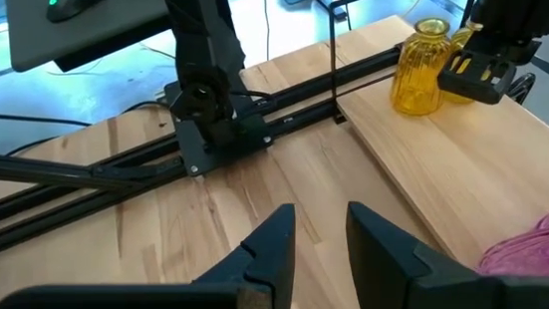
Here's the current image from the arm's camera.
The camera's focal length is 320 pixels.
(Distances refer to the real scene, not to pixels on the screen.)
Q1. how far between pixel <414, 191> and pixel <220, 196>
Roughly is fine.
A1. About 24 cm.

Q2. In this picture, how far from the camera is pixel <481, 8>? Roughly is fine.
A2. 28 cm from the camera.

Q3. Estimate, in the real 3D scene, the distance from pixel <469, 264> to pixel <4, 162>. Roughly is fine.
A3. Best guess: 49 cm.

